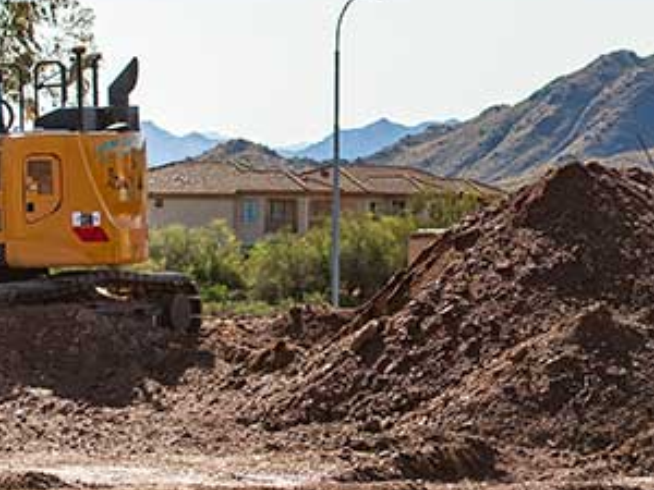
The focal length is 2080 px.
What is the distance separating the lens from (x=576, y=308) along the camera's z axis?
62.1 feet

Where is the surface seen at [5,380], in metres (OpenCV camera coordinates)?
(-3.10, 1.30, 20.39)

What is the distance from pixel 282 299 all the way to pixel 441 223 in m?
4.92

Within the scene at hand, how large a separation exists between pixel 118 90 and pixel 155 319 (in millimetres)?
2598

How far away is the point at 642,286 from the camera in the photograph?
19.2 meters

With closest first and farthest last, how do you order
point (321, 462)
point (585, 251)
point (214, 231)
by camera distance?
point (321, 462)
point (585, 251)
point (214, 231)

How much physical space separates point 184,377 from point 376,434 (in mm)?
4385

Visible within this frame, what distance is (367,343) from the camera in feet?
64.7

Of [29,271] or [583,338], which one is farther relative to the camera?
[29,271]

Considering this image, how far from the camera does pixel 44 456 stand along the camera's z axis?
56.5ft

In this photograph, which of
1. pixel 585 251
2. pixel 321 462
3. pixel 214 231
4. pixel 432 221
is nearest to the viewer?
pixel 321 462

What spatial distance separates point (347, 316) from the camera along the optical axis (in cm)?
2402

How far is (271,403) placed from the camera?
19230 mm

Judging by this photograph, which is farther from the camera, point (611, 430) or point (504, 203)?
point (504, 203)

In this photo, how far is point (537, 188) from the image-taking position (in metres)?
20.9

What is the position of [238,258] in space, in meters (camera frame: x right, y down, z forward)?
(-2.70, 0.39, 64.14)

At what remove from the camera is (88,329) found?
21516mm

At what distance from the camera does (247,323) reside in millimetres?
27795

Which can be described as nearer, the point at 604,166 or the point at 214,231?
the point at 604,166

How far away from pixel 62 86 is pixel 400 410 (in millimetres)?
6831

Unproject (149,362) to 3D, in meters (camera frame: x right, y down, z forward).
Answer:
(-1.82, 1.21, 21.63)

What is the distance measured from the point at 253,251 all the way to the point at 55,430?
138 feet

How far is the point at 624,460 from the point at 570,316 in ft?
8.22
